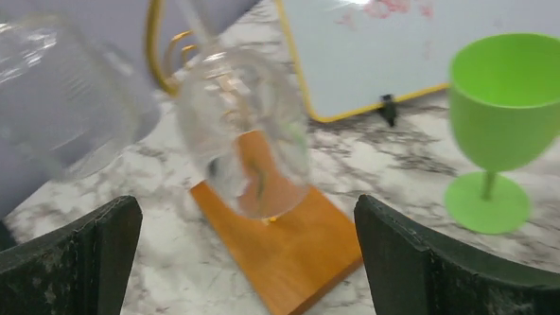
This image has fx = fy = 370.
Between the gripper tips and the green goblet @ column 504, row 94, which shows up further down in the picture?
In the picture, the gripper tips appear further down.

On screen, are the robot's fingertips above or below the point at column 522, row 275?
The robot's fingertips appear above the point at column 522, row 275 in the picture.

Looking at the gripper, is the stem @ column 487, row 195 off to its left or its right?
Right!

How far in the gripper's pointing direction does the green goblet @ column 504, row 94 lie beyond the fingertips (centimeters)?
Around 14.4 cm forward.

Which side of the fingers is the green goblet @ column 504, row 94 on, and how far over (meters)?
About 0.201 m to the right.

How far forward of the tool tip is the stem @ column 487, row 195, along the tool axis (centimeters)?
Something like 12.4 cm.

